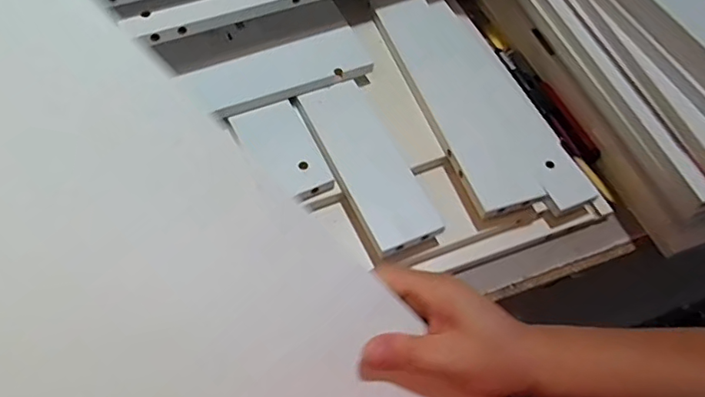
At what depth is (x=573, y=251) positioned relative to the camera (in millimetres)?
667

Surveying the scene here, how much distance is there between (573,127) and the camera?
28.93 inches

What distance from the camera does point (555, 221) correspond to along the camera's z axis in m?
0.669

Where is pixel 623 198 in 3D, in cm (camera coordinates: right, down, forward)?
(34.1, 0.0, 69.5)

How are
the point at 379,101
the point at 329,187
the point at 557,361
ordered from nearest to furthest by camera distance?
the point at 557,361 → the point at 329,187 → the point at 379,101

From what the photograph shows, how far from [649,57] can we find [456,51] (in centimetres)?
23.3

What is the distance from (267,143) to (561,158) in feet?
1.211

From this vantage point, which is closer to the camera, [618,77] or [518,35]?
[618,77]

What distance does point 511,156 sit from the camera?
2.249 ft

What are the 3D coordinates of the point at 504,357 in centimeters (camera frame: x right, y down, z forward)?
(9.3, 9.7, 33.6)

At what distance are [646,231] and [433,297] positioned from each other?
456 millimetres

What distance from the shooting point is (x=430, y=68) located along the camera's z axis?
72.8cm

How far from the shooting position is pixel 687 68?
0.603 meters

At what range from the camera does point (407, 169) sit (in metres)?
0.627

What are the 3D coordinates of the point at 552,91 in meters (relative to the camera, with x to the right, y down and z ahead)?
(0.280, -0.151, 0.768)

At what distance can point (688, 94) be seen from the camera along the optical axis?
1.992 ft

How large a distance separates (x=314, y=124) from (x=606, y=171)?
0.382m

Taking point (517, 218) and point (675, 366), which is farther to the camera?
point (517, 218)

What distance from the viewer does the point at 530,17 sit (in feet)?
2.535

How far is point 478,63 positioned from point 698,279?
1127 millimetres

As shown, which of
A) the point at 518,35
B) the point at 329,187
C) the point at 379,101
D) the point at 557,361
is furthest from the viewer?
the point at 518,35

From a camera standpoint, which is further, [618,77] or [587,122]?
[587,122]

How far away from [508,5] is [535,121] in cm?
22.8
